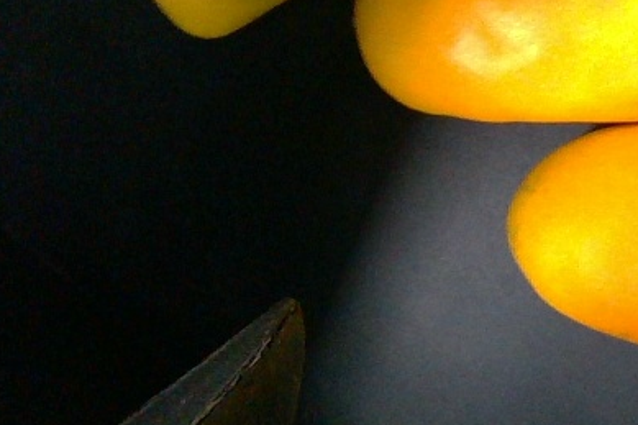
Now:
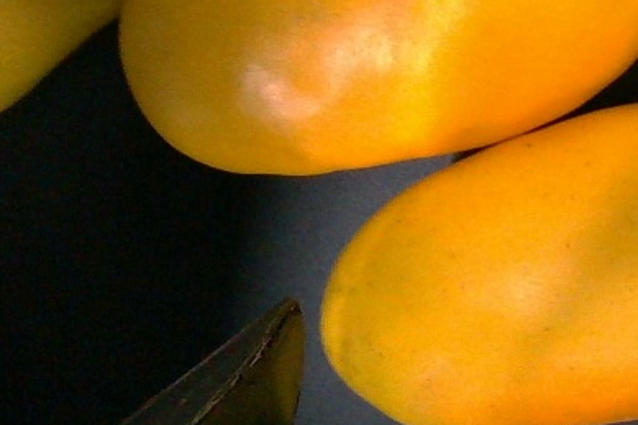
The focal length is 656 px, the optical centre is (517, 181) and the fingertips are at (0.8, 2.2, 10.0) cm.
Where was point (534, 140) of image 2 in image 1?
out of view
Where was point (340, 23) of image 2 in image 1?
[551, 3]
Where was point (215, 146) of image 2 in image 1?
[416, 86]
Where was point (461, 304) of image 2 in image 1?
[609, 229]
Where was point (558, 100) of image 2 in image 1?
out of view
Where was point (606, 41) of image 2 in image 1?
out of view
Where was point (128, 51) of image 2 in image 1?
out of view
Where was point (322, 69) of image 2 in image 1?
[528, 37]
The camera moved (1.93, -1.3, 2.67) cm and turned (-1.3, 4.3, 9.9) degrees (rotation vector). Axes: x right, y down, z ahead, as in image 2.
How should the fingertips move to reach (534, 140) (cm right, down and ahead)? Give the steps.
Same point in image 1: out of view, so can't triangulate
Estimated depth ~ 11.3 cm
Right of the camera = (x - centre x) * depth / focal length = (534 - 517) * 11.3 / 656 = 0.3 cm
Down from the camera = (y - centre y) * depth / focal length = (140 - 181) * 11.3 / 656 = -0.7 cm
Offset = (right, down, depth) - fingertips = (0.3, -0.7, 11.3) - (0.8, 2.2, 10.0) = (-0.5, -2.9, 1.3) cm
Between the fingers? no
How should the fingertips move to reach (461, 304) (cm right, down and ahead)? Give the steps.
Same point in image 1: (609, 229)
Lens distortion: small
Corrected for the turn = (609, 229) rotated by (1.3, -4.3, -9.9) degrees = (565, 202)
Disparity in x = 565 - 461 = 104 px
Pixels from centre = 565 - 517 = 48 px
Depth = (focal length * move right - pixels from centre * move ahead) / disparity = (656 * 1.93 - 48 * 2.67) / 104 = (1266.08 - 128.16) / 104 = 1137.92 / 104 = 10.9 cm
Right of the camera = (x - centre x) * depth / focal length = (461 - 517) * 10.9 / 656 = -0.9 cm
Down from the camera = (y - centre y) * depth / focal length = (304 - 181) * 10.9 / 656 = 2.0 cm
Offset = (right, down, depth) - fingertips = (-0.9, 2.0, 10.9) - (0.8, 2.2, 10.0) = (-1.7, -0.2, 0.9) cm
Between the fingers? maybe
